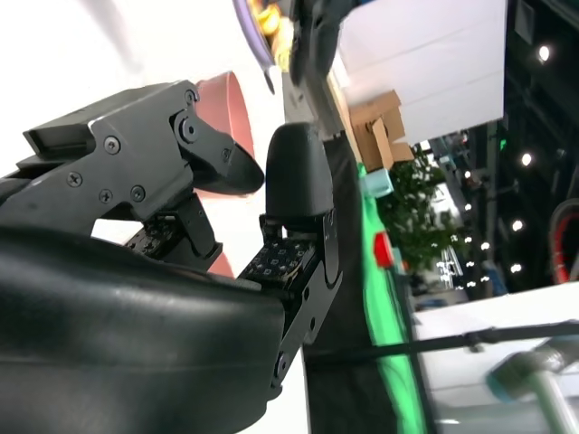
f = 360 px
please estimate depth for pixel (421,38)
It's about 204.9 centimeters away.
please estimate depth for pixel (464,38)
It's about 203.8 centimeters away.
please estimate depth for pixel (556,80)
It's about 316.7 centimeters away.
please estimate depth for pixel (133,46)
It's about 35.3 centimeters away.
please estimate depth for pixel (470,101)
It's about 229.5 centimeters away.
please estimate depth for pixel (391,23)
It's about 200.4 centimeters away.
